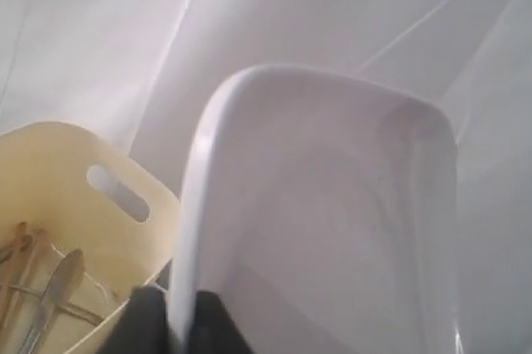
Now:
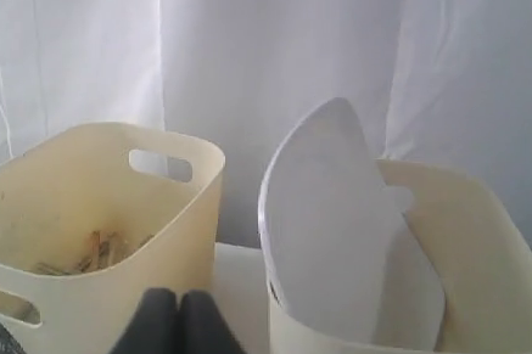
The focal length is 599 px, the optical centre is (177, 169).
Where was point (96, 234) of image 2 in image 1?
[24, 224]
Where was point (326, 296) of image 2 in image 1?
out of view
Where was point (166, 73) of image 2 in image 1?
[158, 91]
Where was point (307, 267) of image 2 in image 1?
out of view
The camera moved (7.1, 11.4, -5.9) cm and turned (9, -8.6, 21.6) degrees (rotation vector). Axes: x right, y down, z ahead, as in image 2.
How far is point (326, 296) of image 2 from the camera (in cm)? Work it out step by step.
Same point in image 1: out of view, so can't triangulate
Depth ≈ 41.8 cm
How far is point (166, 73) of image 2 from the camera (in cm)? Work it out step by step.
Same point in image 1: (158, 91)
Lens distortion: small
Corrected for the turn = (158, 91) rotated by (-9, 8.6, -21.6) degrees = (236, 179)
Parallax in y = 179 - 73 = 106 px
Pixels from centre = 179 - 169 = 10 px
Depth = (focal length × move down - pixels from centre × move ahead) / parallax = (599 × 11.4 - 10 × (-5.9)) / 106 = (6828.6 - (-59)) / 106 = 6887.6 / 106 = 65.0 cm
